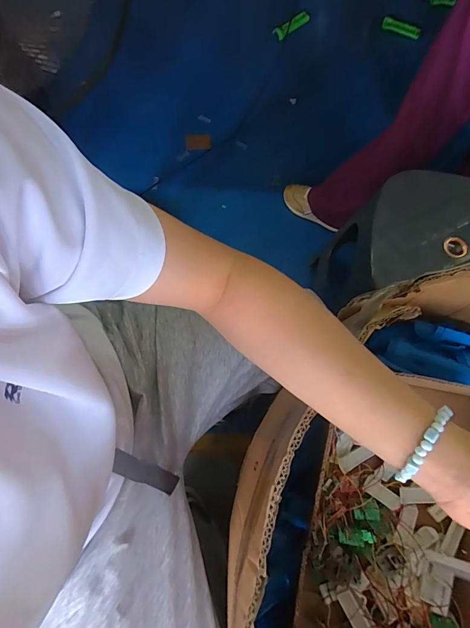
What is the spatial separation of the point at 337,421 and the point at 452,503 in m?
0.088

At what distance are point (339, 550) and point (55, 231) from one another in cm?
53.5

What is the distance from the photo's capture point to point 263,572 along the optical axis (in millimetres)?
277

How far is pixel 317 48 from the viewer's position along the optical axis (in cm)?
151.8

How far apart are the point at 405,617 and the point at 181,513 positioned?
315mm

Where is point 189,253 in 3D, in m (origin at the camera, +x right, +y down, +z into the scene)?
(-0.036, -0.049, 0.287)

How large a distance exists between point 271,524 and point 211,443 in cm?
73.6

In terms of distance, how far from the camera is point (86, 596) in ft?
1.278

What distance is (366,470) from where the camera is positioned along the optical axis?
0.497m

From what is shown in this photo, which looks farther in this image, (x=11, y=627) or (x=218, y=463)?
(x=218, y=463)

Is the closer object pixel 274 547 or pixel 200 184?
pixel 274 547

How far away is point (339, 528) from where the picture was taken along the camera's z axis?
0.475 meters

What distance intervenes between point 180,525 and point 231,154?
3.558ft

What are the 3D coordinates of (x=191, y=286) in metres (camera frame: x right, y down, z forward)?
(-0.035, -0.022, 0.285)

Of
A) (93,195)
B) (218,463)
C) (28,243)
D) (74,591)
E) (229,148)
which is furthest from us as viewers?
(229,148)

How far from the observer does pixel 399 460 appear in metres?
0.252

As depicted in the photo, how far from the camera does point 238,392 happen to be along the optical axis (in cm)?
59.0

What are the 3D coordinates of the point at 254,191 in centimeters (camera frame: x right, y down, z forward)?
(6.6, -41.1, 119.2)

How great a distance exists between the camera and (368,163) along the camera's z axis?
0.928m

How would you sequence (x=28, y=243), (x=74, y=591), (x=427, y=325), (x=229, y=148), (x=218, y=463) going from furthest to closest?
(x=229, y=148), (x=218, y=463), (x=427, y=325), (x=74, y=591), (x=28, y=243)

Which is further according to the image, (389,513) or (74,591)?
(389,513)

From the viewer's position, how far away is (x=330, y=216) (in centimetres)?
110.7

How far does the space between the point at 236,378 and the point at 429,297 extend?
1.004ft
